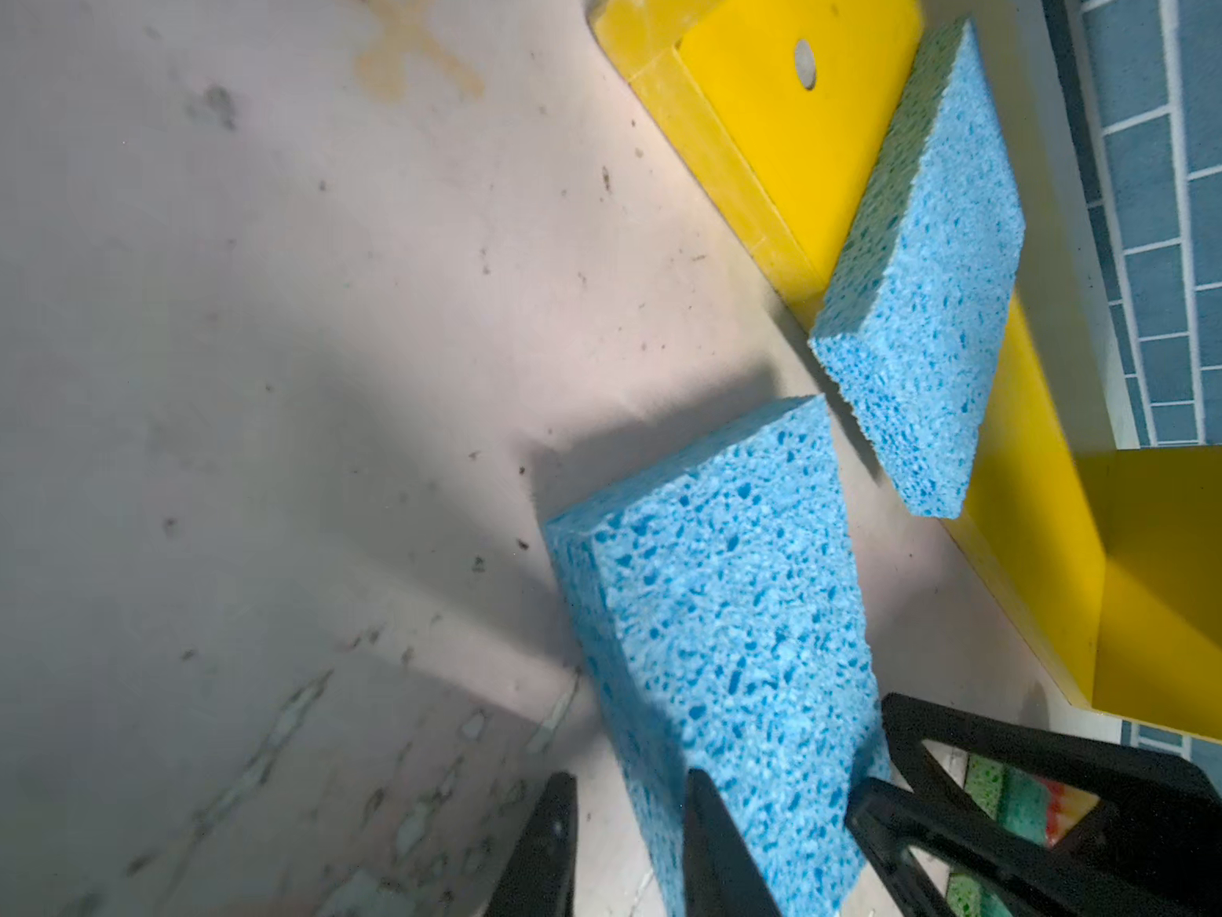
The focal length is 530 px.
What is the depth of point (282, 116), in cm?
6.9
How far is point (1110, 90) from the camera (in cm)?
36.8
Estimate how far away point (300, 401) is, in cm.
7.1
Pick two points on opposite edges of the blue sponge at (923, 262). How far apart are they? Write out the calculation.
True span ≈ 12.5 cm
Endpoints: (878, 456), (976, 41)
Apparent span = sqrt((976 - 878)^2 + (456 - 41)^2) = 426 px
